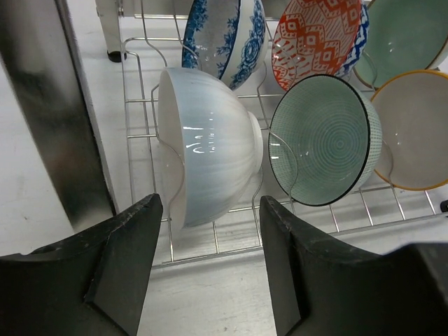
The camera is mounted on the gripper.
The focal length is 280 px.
depth to the white bowl at pixel (211,143) - 155 millimeters.
pixel (366,318) camera range - 47 millimeters.
Euclidean distance the white bowl at pixel (211,143) to the chrome rack post at pixel (56,105) - 84 millimeters.
camera-to-chrome rack post at pixel (56,105) distance - 84 millimeters.
pixel (19,38) vs pixel (297,102) closest - Pixel (19,38).
